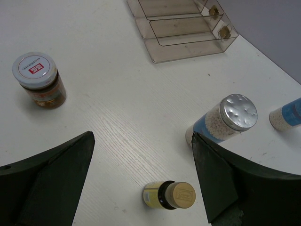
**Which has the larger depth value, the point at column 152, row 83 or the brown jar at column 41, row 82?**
It's the point at column 152, row 83.

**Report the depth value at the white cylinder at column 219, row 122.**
Roughly 28.5 centimetres.

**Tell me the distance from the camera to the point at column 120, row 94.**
Estimated at 40.8 centimetres.

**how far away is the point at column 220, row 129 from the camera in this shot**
Around 29.1 centimetres.

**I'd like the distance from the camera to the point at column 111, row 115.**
38.4 centimetres, roughly.

